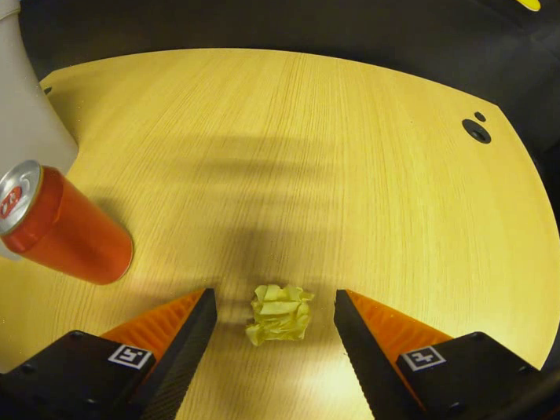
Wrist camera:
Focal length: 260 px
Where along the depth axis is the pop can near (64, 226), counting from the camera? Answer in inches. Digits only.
3.5
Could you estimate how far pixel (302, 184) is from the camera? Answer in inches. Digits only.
7.7
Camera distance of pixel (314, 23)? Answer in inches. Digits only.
11.9
